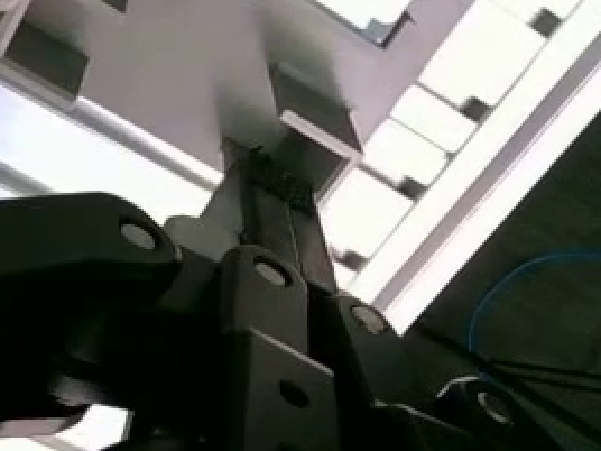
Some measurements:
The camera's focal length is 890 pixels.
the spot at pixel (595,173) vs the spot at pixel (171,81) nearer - the spot at pixel (171,81)
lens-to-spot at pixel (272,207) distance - 0.163 metres
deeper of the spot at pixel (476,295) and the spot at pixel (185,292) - the spot at pixel (476,295)
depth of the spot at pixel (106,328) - 0.111 metres
